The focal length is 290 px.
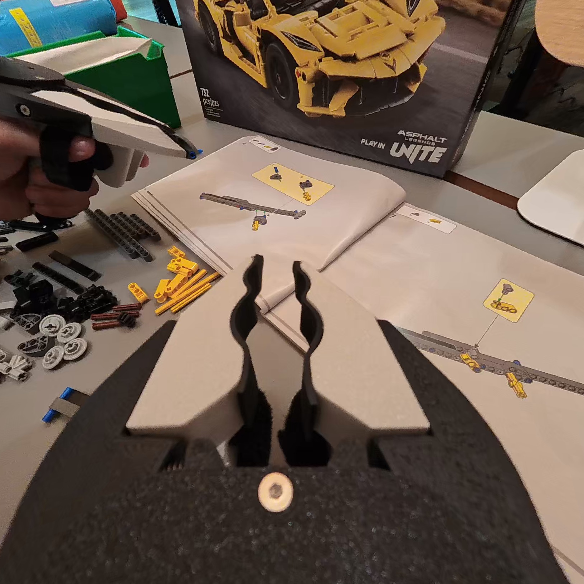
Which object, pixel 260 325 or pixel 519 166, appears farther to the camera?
pixel 519 166

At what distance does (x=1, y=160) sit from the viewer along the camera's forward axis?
21.2 cm

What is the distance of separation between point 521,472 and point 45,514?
0.206m

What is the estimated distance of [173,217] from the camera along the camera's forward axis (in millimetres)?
313

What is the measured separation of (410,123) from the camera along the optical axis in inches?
12.01

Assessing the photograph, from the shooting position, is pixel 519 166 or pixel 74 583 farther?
pixel 519 166

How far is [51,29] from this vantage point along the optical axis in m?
0.804

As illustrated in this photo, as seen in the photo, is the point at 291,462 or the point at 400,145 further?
the point at 400,145

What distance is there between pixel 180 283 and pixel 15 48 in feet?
3.564

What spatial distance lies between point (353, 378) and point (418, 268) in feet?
0.648

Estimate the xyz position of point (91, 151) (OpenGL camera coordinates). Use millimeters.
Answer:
(-151, 105, -212)

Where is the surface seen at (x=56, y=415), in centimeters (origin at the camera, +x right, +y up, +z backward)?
(-16.4, -8.6, -19.4)

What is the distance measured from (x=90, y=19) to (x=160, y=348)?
126.1cm

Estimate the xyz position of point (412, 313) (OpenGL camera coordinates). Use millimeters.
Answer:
(90, -16, -220)

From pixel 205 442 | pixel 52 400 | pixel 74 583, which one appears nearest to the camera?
pixel 74 583

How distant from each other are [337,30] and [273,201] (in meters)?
0.173

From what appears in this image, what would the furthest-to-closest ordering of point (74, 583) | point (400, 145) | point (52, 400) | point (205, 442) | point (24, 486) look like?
point (400, 145), point (52, 400), point (24, 486), point (205, 442), point (74, 583)

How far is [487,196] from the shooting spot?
0.302m

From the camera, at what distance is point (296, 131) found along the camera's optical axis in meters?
0.391

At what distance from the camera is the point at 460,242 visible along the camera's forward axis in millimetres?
260

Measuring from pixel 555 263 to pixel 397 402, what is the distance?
0.263 m

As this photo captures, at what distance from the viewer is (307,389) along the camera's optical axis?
0.072m

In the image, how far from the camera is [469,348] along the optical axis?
0.201 m
